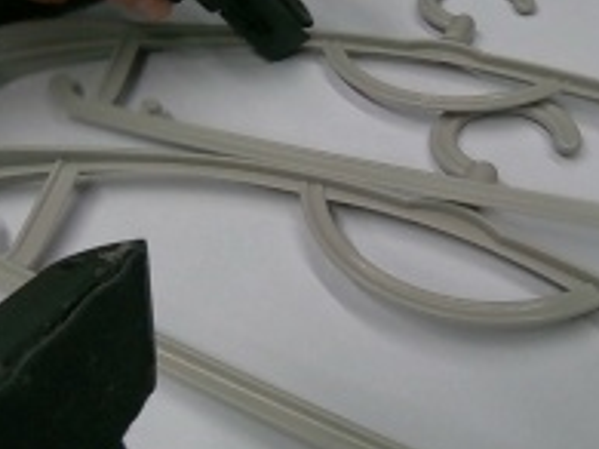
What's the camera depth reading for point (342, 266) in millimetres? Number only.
243
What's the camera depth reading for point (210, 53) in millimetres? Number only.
357
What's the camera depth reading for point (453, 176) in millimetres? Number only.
264
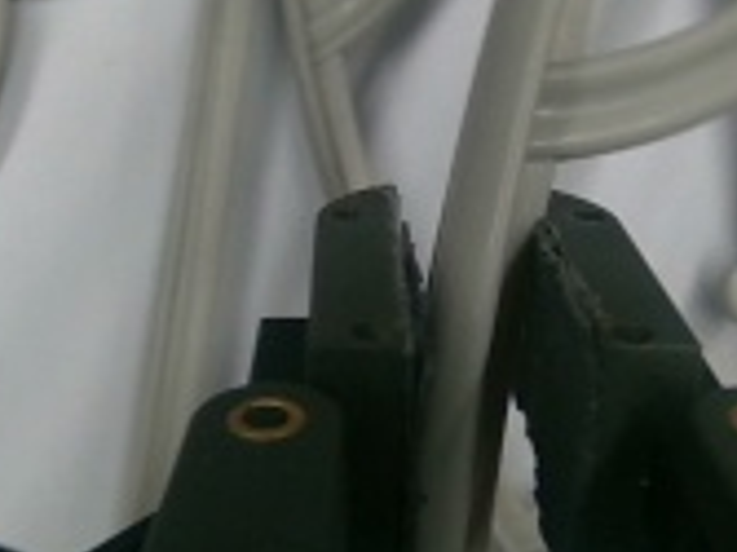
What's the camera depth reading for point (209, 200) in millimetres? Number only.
193
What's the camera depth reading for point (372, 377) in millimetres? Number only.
78
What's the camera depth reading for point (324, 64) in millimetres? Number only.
189
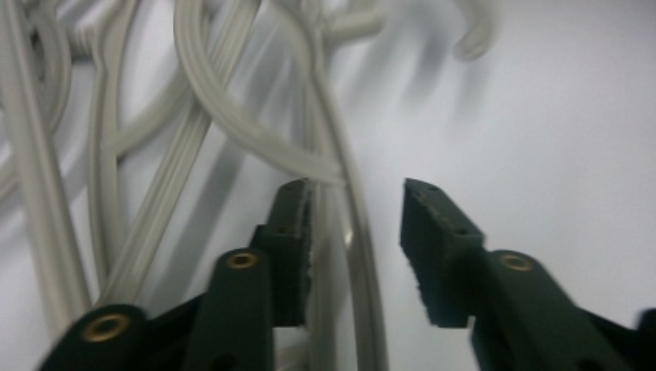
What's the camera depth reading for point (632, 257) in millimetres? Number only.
157
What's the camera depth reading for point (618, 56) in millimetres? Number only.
197
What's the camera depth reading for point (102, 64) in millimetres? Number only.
164
